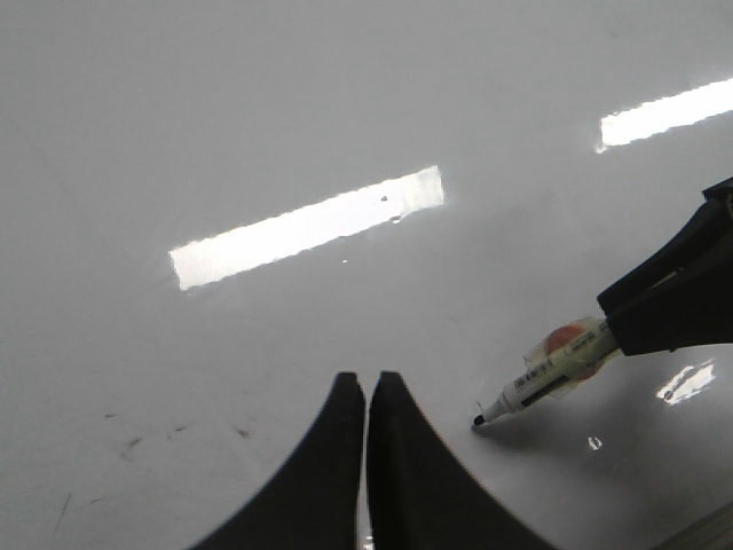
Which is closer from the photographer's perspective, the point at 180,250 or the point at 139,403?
the point at 139,403

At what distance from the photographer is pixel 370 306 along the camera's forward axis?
33.6 centimetres

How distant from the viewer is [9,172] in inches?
12.69

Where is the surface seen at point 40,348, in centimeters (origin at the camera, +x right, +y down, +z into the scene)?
(-16.3, 4.8, 28.4)

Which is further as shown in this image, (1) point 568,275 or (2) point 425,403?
(1) point 568,275

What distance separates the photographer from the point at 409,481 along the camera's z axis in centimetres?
7.5

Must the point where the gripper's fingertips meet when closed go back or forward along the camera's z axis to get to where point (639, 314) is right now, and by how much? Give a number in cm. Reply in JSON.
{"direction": "forward", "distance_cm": 14.0}

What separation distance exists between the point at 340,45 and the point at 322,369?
0.25 metres

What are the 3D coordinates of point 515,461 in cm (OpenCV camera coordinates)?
(8.2, 11.5, 31.3)

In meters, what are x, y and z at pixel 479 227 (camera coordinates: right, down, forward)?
(0.076, -0.017, 0.380)

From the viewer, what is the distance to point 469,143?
41.4 centimetres

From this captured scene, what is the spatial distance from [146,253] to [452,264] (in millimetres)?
185

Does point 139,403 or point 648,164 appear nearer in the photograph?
point 139,403

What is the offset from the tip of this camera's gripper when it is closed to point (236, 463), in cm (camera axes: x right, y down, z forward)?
(-6.4, 7.1, 16.5)

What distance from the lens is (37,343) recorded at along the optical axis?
285 millimetres

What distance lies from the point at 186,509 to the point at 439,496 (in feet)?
0.77

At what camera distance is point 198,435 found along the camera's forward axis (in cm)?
28.3

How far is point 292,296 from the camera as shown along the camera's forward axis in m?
0.33

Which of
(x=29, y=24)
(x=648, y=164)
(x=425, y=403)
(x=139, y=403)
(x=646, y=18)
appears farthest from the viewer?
(x=646, y=18)

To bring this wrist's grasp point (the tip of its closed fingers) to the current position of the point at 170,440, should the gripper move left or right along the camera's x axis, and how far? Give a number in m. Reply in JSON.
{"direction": "left", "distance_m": 0.096}

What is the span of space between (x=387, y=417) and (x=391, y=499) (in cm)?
1.8

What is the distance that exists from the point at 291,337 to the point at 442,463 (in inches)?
9.56

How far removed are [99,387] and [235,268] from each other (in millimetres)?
92

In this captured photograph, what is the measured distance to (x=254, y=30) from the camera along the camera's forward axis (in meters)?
0.42

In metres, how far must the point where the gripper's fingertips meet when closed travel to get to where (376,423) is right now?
0.02

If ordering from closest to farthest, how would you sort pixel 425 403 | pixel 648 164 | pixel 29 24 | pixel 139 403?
pixel 139 403 < pixel 425 403 < pixel 29 24 < pixel 648 164

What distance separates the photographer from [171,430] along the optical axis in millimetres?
281
